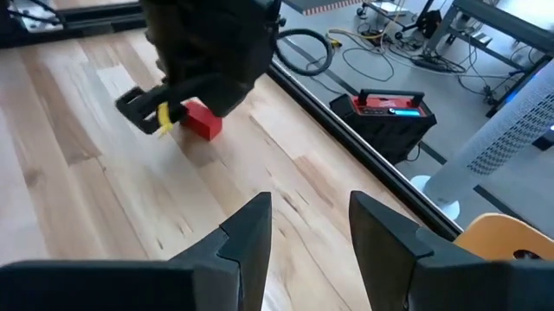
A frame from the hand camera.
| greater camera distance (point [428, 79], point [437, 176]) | point [428, 79] |
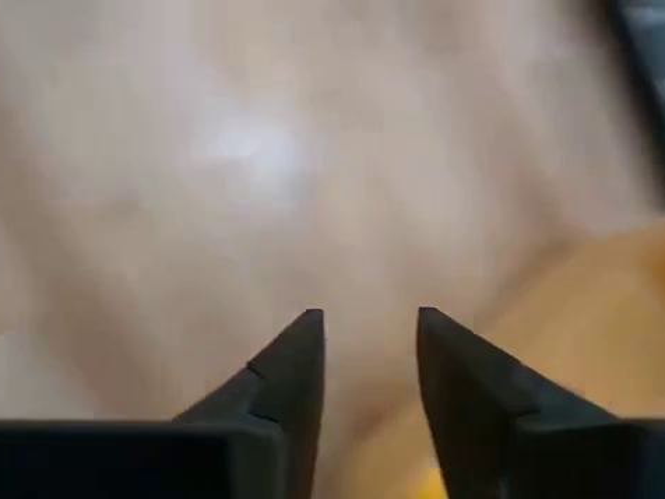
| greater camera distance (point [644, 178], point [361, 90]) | point [644, 178] |
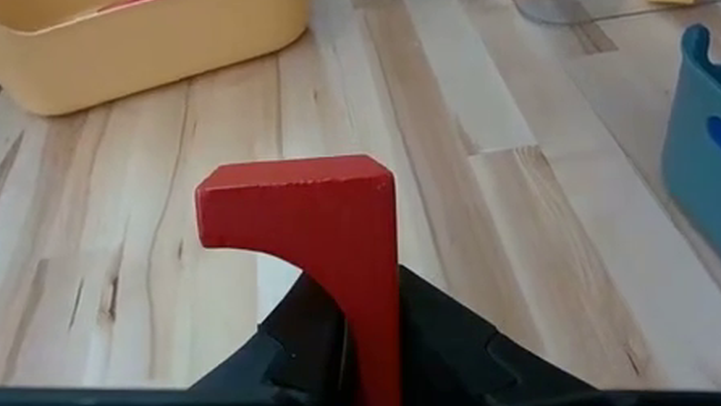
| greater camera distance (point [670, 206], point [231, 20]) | point [231, 20] |
